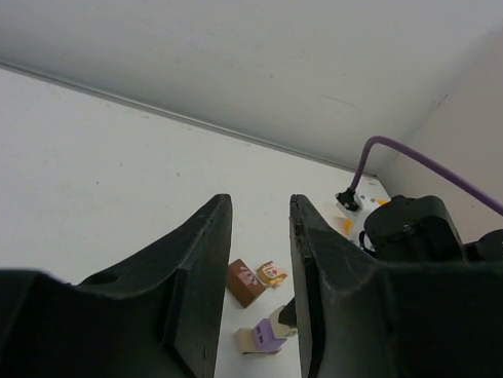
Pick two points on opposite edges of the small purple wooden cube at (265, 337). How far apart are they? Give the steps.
Physical size ≈ 4.1 cm
Opposite edges: (256, 326), (277, 350)
Size in pixels = √((277 − 256)² + (350 − 326)²) = 32 px
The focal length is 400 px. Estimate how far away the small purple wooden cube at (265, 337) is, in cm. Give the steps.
Depth = focal length × physical size ÷ size in pixels = 400 × 4.1 ÷ 32 = 51.2 cm
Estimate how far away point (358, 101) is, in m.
0.998
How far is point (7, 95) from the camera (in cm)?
61.6
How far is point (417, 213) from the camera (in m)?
0.331
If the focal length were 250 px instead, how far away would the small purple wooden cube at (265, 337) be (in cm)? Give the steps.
Depth = focal length × physical size ÷ size in pixels = 250 × 4.1 ÷ 32 = 32.0 cm
